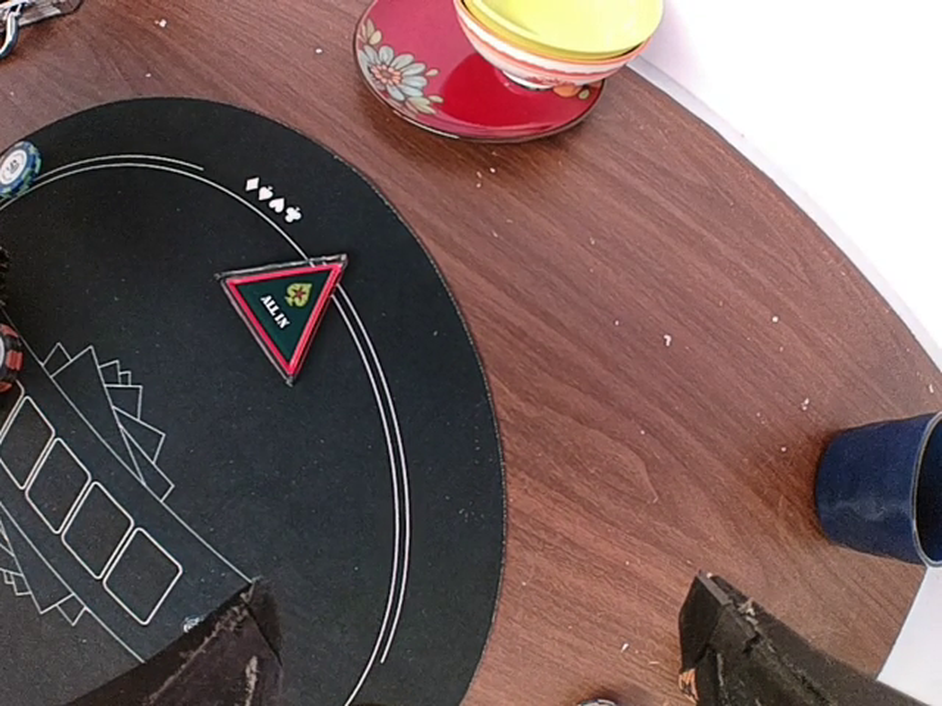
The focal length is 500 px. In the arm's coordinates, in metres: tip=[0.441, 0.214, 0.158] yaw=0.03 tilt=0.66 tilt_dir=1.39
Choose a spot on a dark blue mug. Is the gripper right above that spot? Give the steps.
Dark blue mug: at (877, 489)
Going straight down, the gripper lands at: (439, 532)
Offset right in the picture ≈ 0.230 m
Offset up in the picture ≈ 0.001 m
Picture right, in the arm's axes = (cos(yaw), sin(yaw)) = (cos(0.03), sin(0.03)) = (1.000, 0.030)
Picture up, in the arm's axes = (-sin(yaw), cos(yaw)) = (-0.030, 1.000)
Move = offset right · picture right + offset up · picture up = 0.230 · (1.000, 0.030) + 0.001 · (-0.030, 1.000) = (0.230, 0.008) m
Goal = tip + move = (0.441, 0.214) + (0.230, 0.008) = (0.671, 0.222) m
Distance to move = √(0.230² + 0.008²) = 0.230 m
Lined up (within 0.02 m)? 0.230 ≥ 0.02, so no
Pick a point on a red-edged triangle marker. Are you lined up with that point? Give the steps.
Red-edged triangle marker: at (280, 300)
Going straight down, the gripper lands at: (439, 532)
Offset right in the picture ≈ -0.080 m
Offset up in the picture ≈ 0.111 m
Picture right, in the arm's axes = (cos(yaw), sin(yaw)) = (cos(0.03), sin(0.03)) = (1.000, 0.030)
Picture up, in the arm's axes = (-sin(yaw), cos(yaw)) = (-0.030, 1.000)
Move = offset right · picture right + offset up · picture up = -0.080 · (1.000, 0.030) + 0.111 · (-0.030, 1.000) = (-0.083, 0.109) m
Goal = tip + move = (0.441, 0.214) + (-0.083, 0.109) = (0.358, 0.323) m
Distance to move = √((-0.083)² + 0.109²) = 0.137 m
Lined up (within 0.02 m)? 0.137 ≥ 0.02, so no
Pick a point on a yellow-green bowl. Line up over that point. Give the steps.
Yellow-green bowl: at (583, 30)
Going straight down, the gripper lands at: (439, 532)
Offset right in the picture ≈ 0.069 m
Offset up in the picture ≈ 0.248 m
Picture right, in the arm's axes = (cos(yaw), sin(yaw)) = (cos(0.03), sin(0.03)) = (1.000, 0.030)
Picture up, in the arm's axes = (-sin(yaw), cos(yaw)) = (-0.030, 1.000)
Move = offset right · picture right + offset up · picture up = 0.069 · (1.000, 0.030) + 0.248 · (-0.030, 1.000) = (0.062, 0.250) m
Goal = tip + move = (0.441, 0.214) + (0.062, 0.250) = (0.503, 0.464) m
Distance to move = √(0.062² + 0.250²) = 0.258 m
Lined up to begin with (within 0.02 m)? 0.258 ≥ 0.02, so no
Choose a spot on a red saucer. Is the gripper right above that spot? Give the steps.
Red saucer: at (417, 59)
Going straight down, the gripper lands at: (439, 532)
Offset right in the picture ≈ -0.017 m
Offset up in the picture ≈ 0.270 m
Picture right, in the arm's axes = (cos(yaw), sin(yaw)) = (cos(0.03), sin(0.03)) = (1.000, 0.030)
Picture up, in the arm's axes = (-sin(yaw), cos(yaw)) = (-0.030, 1.000)
Move = offset right · picture right + offset up · picture up = -0.017 · (1.000, 0.030) + 0.270 · (-0.030, 1.000) = (-0.025, 0.269) m
Goal = tip + move = (0.441, 0.214) + (-0.025, 0.269) = (0.416, 0.483) m
Distance to move = √((-0.025)² + 0.269²) = 0.270 m
Lined up (within 0.02 m)? 0.270 ≥ 0.02, so no
